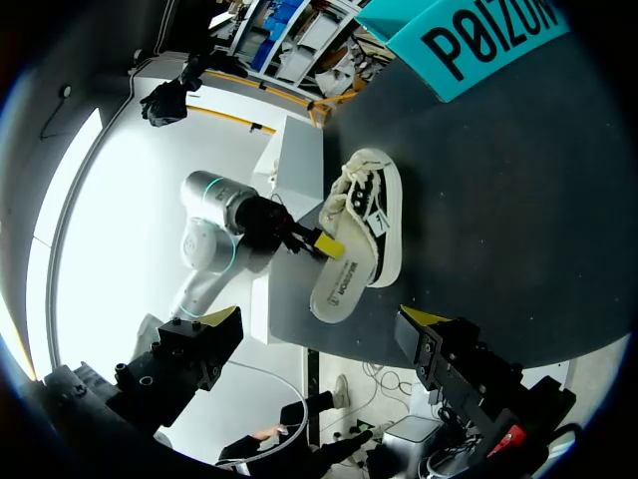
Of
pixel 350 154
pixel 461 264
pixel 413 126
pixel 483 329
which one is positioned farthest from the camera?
pixel 350 154

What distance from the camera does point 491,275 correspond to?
7.28 inches

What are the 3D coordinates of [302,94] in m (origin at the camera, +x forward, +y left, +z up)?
(2.051, 0.207, 1.668)

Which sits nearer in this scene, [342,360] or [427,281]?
[427,281]

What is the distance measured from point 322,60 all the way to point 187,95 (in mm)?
1486

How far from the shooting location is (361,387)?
3.887 feet

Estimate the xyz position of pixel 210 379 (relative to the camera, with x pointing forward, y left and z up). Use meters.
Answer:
(0.067, 0.048, -0.062)

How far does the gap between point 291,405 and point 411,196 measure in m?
1.372

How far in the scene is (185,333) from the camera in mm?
62

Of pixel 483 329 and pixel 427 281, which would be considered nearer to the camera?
pixel 483 329

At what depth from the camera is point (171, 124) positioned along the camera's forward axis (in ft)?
4.622

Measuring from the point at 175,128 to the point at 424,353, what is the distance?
2213 mm

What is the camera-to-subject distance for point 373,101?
1.458ft

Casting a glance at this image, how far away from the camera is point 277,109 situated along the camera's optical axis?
195.3 centimetres

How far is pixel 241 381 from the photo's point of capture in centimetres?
131.7

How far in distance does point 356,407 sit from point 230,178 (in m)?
2.093

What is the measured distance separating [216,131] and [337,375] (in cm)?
237.7

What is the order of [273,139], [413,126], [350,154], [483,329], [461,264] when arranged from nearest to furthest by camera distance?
1. [483,329]
2. [461,264]
3. [413,126]
4. [350,154]
5. [273,139]

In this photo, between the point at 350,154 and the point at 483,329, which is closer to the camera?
the point at 483,329

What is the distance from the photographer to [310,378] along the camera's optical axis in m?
1.570

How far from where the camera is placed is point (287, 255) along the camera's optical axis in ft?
2.323

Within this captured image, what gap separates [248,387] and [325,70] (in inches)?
127.83

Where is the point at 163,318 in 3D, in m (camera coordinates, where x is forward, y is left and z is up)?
(1.149, 1.150, -0.600)
